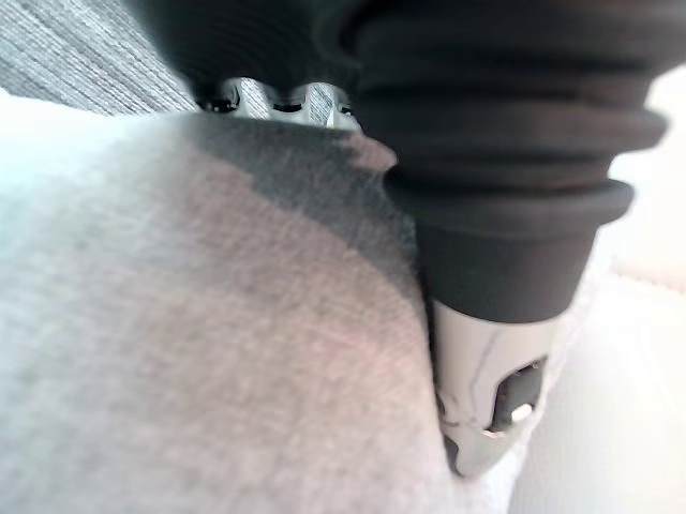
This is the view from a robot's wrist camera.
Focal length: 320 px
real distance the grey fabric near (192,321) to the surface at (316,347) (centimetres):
2.3
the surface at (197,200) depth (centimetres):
7.1
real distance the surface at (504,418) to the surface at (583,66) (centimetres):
6.8
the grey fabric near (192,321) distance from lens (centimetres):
5.8
